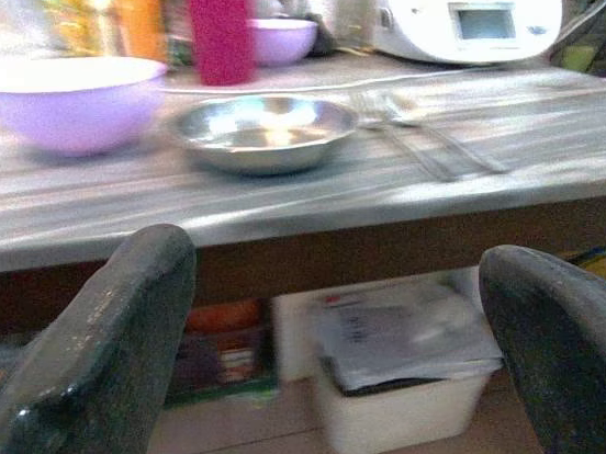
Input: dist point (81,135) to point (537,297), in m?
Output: Around 0.341m.
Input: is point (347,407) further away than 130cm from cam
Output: No.
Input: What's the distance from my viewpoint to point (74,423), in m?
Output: Around 0.054m.
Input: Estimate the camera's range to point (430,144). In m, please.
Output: Around 0.395m.
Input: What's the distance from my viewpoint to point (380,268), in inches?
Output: Around 12.4in.
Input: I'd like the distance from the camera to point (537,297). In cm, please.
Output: Around 7.8cm.
